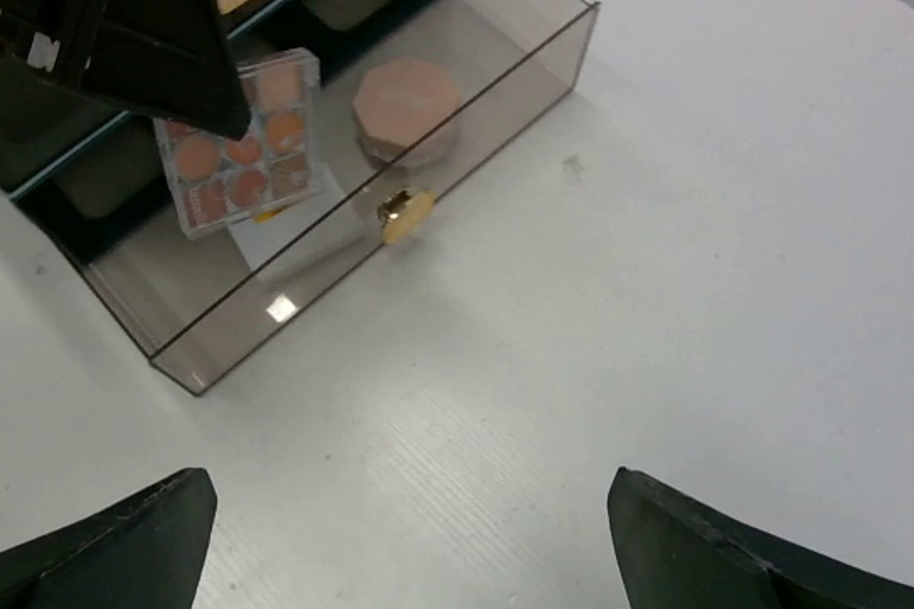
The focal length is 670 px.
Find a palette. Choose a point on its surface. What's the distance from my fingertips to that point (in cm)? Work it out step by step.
Where the fingertips would meet: pixel (406, 482), depth ≈ 14.9 cm
Palette: pixel (223, 180), depth ≈ 29.5 cm
Forward = object depth − fingertip depth = 29.5 − 14.9 = 14.6 cm
Right of the fingertips ≈ -8.2 cm
Down from the fingertips ≈ -11.4 cm
Distance = √(forward² + right² + down²) = √(14.6² + (-8.2)² + (-11.4)²) = 20.3 cm
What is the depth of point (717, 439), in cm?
37.4
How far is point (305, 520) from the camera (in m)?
0.374
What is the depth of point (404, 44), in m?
0.467
